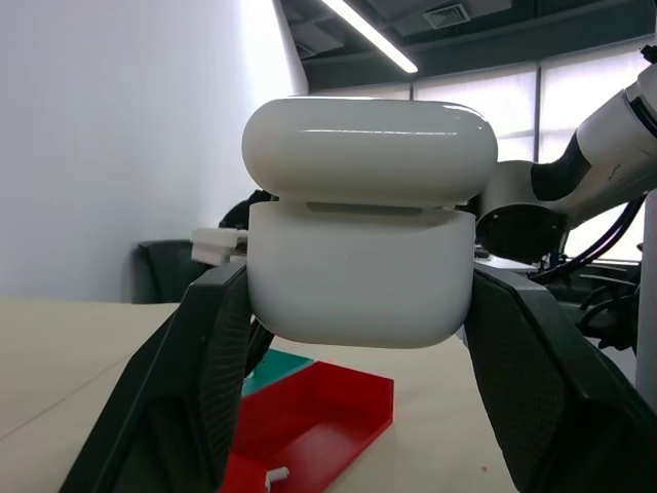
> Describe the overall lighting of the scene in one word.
Bright
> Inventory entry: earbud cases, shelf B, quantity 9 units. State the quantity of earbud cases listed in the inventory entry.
The entry lists 9 units.
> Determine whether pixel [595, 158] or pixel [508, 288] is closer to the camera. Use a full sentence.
When pixel [595, 158] and pixel [508, 288] are compared by distance to the camera, the closer is pixel [508, 288].
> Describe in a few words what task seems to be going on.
Gripping a white case
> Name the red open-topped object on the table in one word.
Tray
